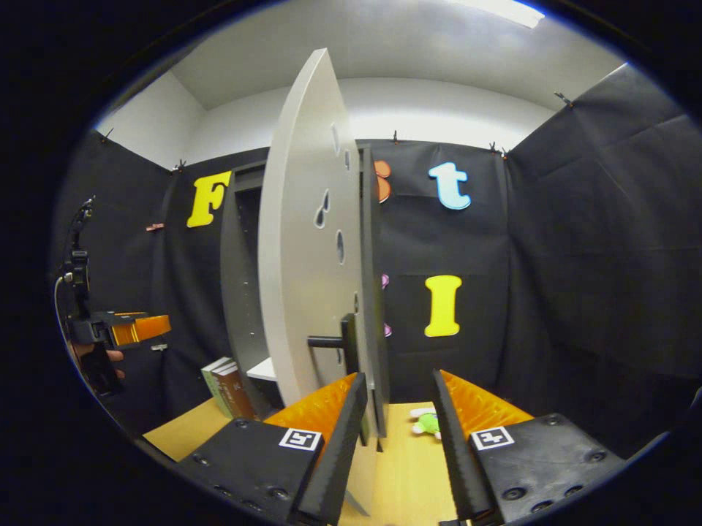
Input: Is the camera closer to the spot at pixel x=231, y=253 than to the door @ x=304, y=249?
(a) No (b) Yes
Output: (a)
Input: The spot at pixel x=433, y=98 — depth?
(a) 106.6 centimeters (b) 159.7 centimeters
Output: (a)
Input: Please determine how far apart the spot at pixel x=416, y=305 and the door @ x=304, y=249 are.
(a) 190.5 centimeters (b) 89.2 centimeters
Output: (b)
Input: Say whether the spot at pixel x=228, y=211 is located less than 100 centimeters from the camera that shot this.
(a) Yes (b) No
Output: (a)
